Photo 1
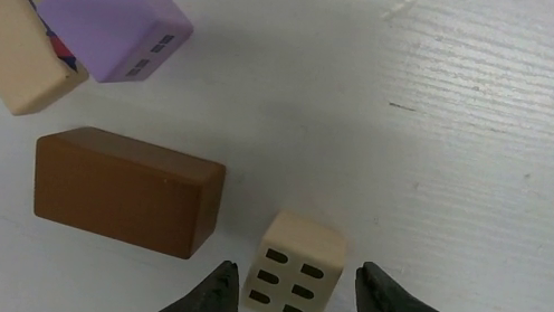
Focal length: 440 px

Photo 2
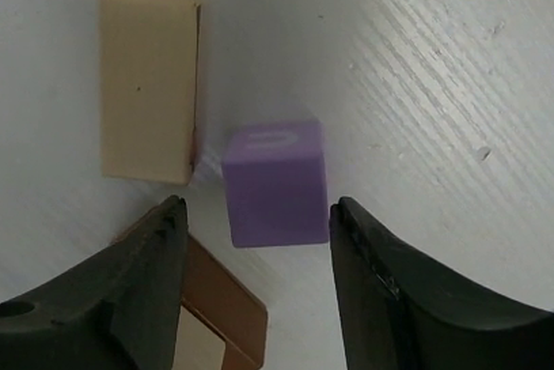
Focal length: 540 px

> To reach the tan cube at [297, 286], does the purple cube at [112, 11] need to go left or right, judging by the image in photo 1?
Right.
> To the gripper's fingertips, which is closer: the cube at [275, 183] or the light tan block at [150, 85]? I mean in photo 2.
The cube.
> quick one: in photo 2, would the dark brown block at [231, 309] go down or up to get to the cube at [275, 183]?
Up.
